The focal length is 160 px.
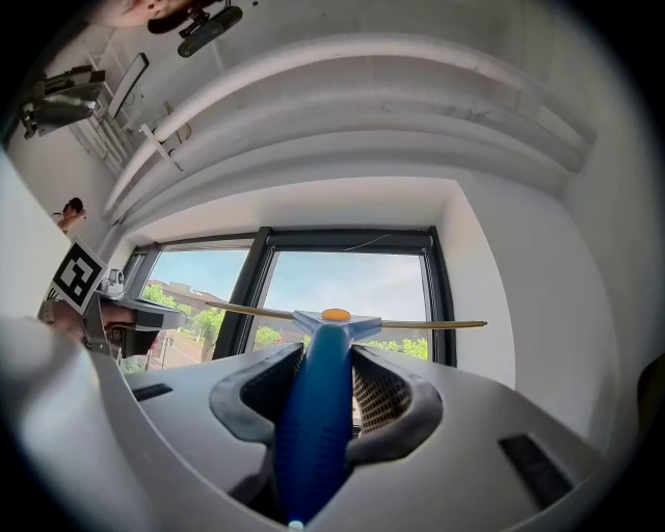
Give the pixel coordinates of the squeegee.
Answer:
(317, 416)

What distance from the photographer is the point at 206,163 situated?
2.350 ft

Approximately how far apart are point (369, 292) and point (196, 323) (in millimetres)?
1141

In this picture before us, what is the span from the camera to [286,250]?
0.82 metres

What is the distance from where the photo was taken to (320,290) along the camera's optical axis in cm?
83.7

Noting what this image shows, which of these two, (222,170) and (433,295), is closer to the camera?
(433,295)

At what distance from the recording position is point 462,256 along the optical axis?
44.1 cm

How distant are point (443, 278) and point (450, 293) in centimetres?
6.8

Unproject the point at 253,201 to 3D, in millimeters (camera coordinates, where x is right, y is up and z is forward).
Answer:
(-362, 328, 683)

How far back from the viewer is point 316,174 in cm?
57.0

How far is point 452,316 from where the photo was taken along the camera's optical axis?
46.9cm

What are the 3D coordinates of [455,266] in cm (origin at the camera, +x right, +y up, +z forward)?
(47.6, 0.7, 48.6)

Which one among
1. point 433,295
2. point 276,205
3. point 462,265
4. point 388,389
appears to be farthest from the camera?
point 276,205

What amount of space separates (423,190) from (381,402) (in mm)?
667

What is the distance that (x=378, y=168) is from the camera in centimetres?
51.8

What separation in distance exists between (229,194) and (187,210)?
1.356ft

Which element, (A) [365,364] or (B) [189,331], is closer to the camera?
(A) [365,364]

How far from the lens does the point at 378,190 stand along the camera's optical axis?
55.4 cm
